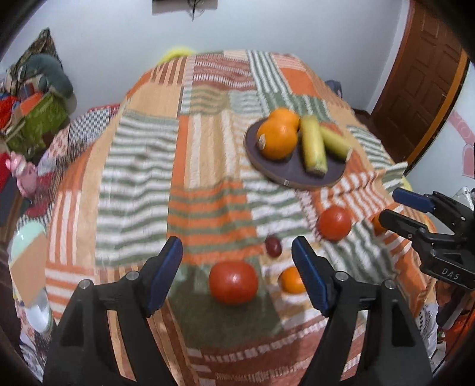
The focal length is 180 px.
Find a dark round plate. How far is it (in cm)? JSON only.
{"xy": [269, 172], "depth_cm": 26.8}
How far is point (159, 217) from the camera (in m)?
0.213
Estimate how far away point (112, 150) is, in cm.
24.9
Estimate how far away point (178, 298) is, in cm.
15.2
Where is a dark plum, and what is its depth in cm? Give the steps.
Position in the image: (273, 245)
Endpoints: (271, 235), (276, 258)
Size in pixels = √((276 - 271)² + (258 - 235)²) = 24 px
Physical size ≈ 2.7 cm
Distance from the camera = focal length · physical size / size in pixels = 180 · 2.7 / 24 = 20.3 cm
